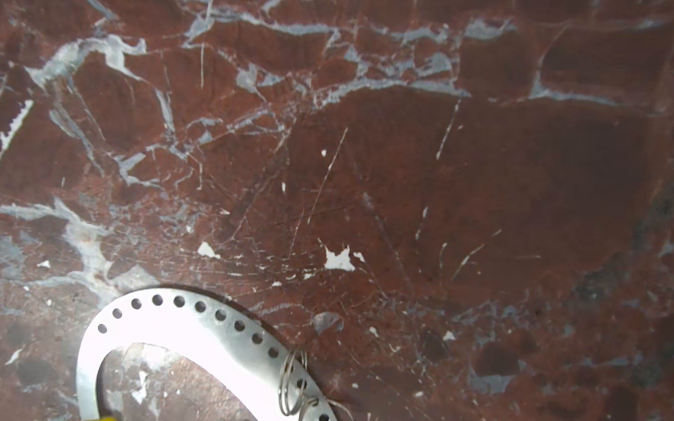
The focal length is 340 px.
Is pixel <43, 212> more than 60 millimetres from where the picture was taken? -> Yes
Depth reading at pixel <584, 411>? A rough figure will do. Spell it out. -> One hundred forty-four millimetres
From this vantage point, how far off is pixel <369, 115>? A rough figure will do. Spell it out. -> One hundred twenty-eight millimetres
